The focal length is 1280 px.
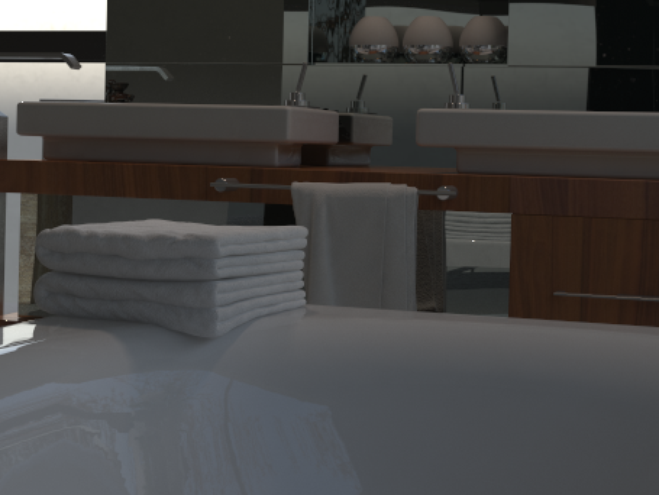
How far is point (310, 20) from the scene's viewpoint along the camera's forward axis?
3442mm

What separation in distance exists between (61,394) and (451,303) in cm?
147

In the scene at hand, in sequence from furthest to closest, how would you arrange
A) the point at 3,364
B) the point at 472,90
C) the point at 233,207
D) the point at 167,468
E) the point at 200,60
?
1. the point at 200,60
2. the point at 472,90
3. the point at 233,207
4. the point at 167,468
5. the point at 3,364

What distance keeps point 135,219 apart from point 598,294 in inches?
45.5

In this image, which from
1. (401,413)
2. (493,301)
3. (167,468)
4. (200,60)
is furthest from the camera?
(200,60)

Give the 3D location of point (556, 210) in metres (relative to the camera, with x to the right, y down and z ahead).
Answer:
(0.50, -0.08, 2.78)

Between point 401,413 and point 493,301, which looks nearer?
point 401,413

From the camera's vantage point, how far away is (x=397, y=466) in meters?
1.81

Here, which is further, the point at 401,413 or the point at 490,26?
the point at 490,26

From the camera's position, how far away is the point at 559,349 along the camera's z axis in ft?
5.94

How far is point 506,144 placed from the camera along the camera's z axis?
2.87 metres

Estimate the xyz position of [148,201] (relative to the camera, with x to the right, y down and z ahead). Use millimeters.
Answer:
(-441, -113, 3178)

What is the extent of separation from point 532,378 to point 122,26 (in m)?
2.20

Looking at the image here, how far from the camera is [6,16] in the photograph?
639 centimetres

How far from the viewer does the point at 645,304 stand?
273cm

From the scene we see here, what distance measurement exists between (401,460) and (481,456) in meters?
0.11

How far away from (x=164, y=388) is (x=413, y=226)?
117 centimetres

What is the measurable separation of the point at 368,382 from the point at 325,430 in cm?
9

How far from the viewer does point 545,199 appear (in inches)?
110

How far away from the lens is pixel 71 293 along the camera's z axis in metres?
1.88

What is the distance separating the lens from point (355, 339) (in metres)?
1.88

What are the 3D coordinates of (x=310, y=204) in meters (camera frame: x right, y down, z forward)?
(-0.04, -0.10, 2.89)

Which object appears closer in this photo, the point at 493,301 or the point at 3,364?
the point at 3,364
